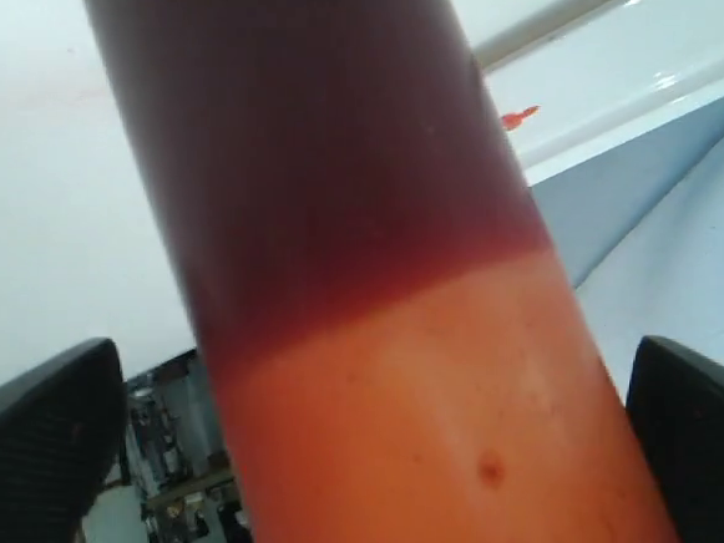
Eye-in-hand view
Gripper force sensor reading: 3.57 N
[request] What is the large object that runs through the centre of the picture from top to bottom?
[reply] It appears to be a tube with differently coloured contents in its upper and lower parts.
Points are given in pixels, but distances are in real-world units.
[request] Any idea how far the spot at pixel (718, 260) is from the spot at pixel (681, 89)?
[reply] Around 0.651 m, point to point.
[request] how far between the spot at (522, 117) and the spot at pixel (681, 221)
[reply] approx 0.744 m
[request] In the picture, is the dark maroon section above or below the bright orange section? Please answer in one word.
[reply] Above
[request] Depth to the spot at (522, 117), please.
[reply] About 0.344 m.
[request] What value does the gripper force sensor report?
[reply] The gripper force sensor reports 3.57 N.
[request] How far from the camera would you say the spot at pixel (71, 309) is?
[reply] The depth is 0.382 m.
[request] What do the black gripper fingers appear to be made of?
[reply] They appear to be made of a dark rubber or plastic.
